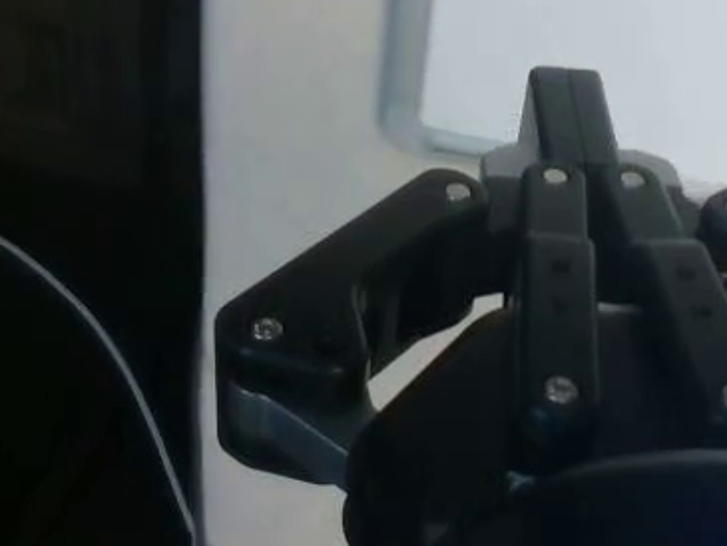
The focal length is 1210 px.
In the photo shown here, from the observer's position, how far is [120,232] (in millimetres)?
1738

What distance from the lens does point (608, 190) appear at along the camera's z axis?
0.186 m

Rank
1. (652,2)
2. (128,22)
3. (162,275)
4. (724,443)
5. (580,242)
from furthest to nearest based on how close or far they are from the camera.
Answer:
1. (162,275)
2. (128,22)
3. (652,2)
4. (580,242)
5. (724,443)

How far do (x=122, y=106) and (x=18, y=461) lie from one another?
0.516 metres

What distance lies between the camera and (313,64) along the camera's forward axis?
2.011 feet

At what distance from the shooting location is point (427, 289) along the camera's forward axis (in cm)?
18.4

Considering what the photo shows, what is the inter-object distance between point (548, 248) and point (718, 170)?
0.454 meters

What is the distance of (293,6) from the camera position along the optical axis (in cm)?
59.6

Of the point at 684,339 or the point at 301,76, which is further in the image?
the point at 301,76

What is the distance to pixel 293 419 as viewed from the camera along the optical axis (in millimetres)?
156

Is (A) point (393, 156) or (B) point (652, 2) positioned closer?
(B) point (652, 2)

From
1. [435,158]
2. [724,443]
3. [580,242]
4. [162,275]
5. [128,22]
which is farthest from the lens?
[162,275]

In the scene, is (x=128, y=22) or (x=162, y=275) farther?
(x=162, y=275)

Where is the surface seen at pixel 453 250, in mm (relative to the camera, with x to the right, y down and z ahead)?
(14, -3, 182)

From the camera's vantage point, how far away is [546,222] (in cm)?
17.1

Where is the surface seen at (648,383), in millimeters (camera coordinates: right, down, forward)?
(34, 13, 144)

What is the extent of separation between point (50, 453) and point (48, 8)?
57.6 cm

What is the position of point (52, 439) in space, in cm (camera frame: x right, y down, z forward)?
(-34.1, 18.3, 135.1)

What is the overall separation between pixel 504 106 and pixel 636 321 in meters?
0.451

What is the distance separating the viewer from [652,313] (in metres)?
0.154

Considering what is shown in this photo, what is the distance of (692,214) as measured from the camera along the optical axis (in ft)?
0.628

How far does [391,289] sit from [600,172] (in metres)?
0.043

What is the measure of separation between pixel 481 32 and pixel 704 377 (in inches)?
17.99
